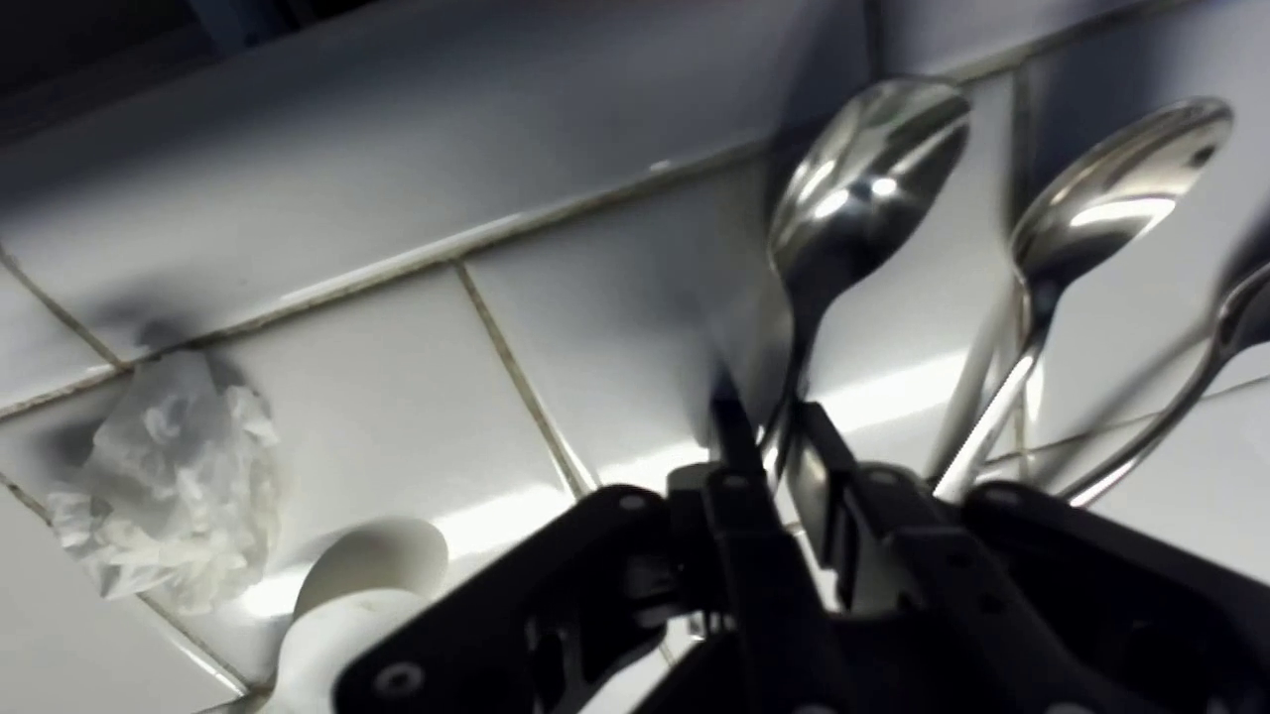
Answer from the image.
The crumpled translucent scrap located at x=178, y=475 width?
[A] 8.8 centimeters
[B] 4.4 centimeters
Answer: B
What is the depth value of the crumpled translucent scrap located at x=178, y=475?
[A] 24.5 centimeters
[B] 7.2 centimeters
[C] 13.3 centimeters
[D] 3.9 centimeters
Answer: C
